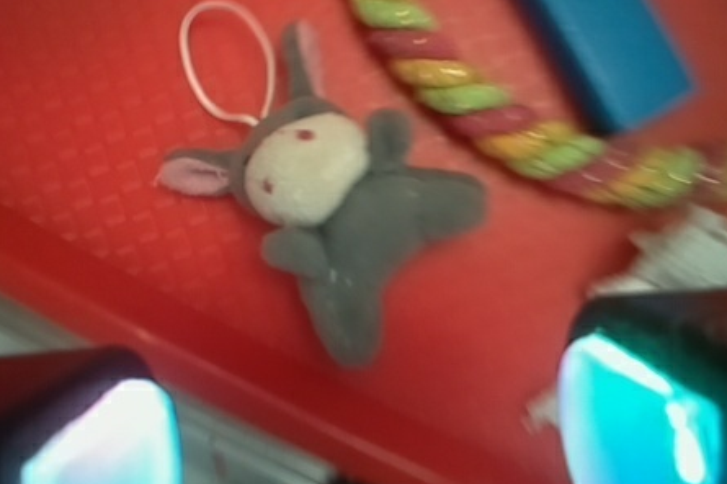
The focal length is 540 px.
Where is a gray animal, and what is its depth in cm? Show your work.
Location: (342, 198)
Endpoints: (267, 261), (402, 116)
Span in the image = √((402 - 267)² + (261 - 116)²) = 198 px
Actual span ≈ 4.8 cm
Depth = focal length · actual span / span in the image = 540 · 4.8 / 198 = 13.1 cm
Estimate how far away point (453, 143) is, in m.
0.162
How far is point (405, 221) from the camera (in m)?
0.136
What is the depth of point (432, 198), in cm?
13.8
